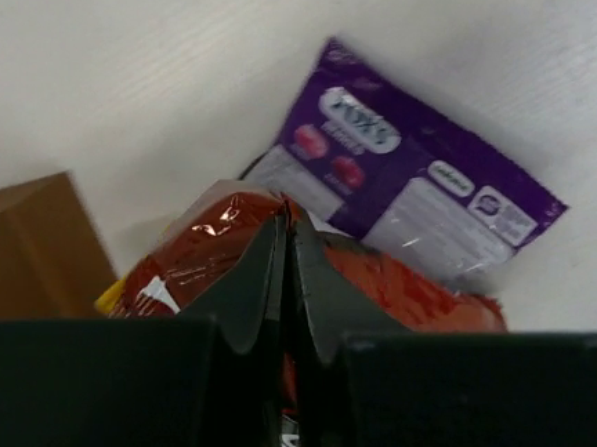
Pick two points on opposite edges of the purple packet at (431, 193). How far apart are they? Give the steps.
Real size ~ 13.0 cm
Edge pixels: (291, 109), (521, 247)
Size in pixels = sqrt((521 - 291)**2 + (247 - 109)**2) = 268 px
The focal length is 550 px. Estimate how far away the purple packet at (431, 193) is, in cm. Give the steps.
Depth = focal length * real size / size in pixels = 550 * 13.0 / 268 = 26.7 cm
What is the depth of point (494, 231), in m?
0.256
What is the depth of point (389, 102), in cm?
26.6
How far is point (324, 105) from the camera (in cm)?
28.1
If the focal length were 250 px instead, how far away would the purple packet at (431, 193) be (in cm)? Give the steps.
Depth = focal length * real size / size in pixels = 250 * 13.0 / 268 = 12.1 cm
